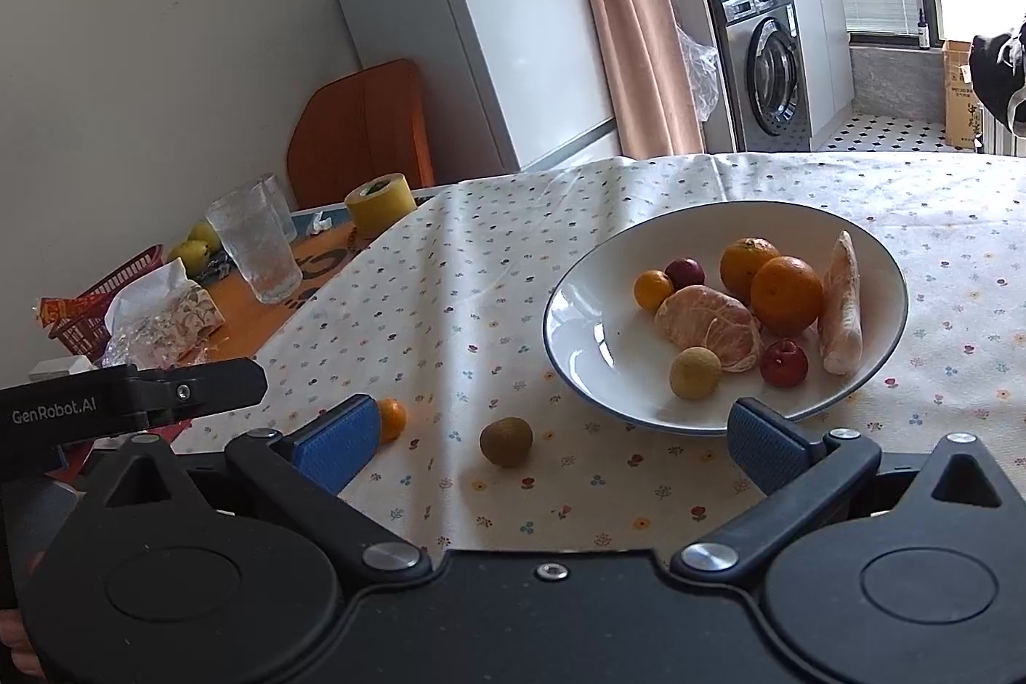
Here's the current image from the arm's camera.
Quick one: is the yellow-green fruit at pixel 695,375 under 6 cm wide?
Yes.

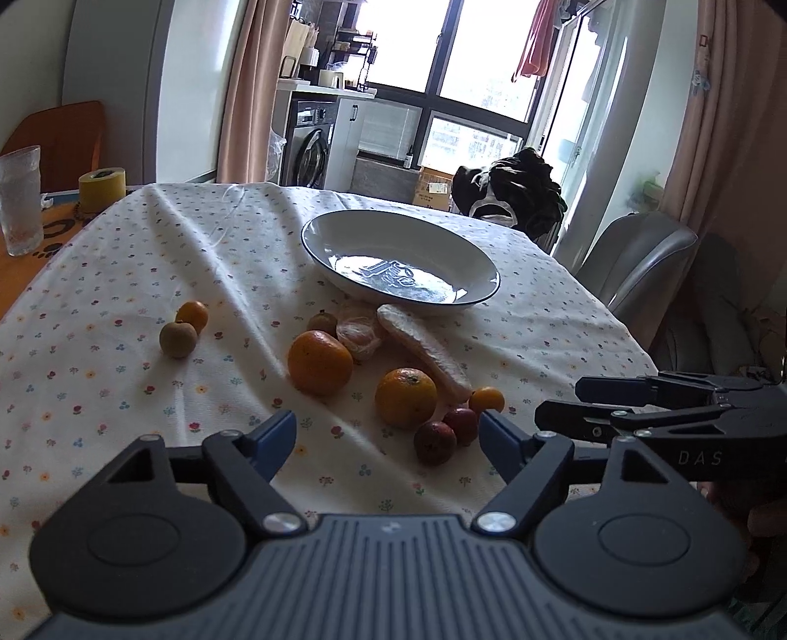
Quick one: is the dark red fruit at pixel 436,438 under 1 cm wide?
No.

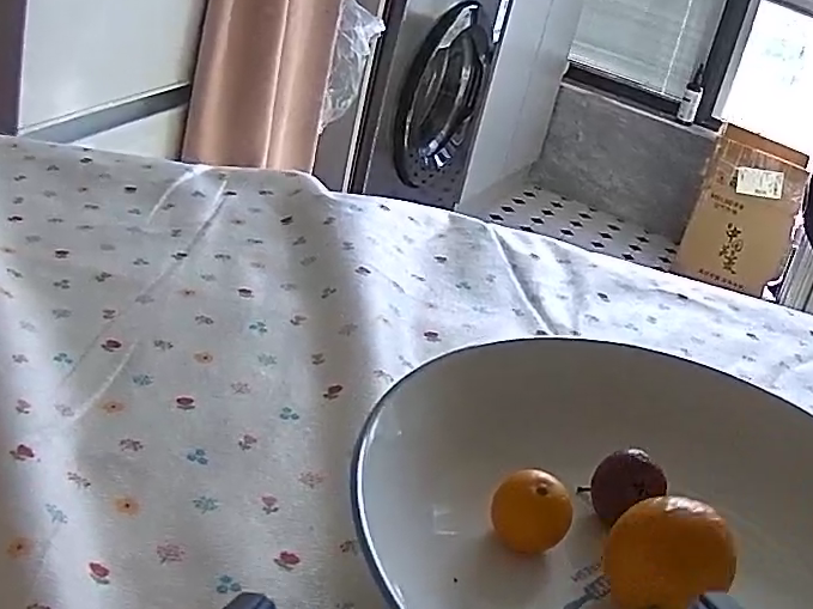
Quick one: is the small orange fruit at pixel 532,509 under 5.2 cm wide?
Yes.

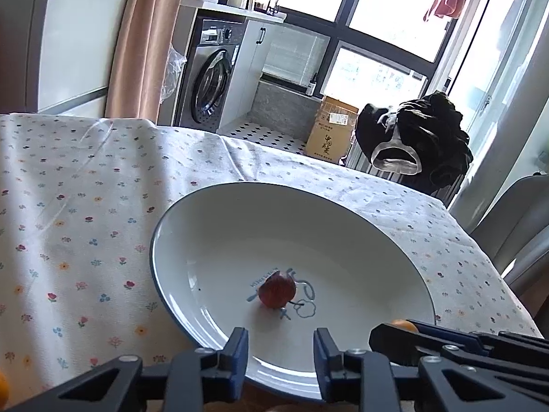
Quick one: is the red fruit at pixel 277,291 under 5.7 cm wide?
Yes.

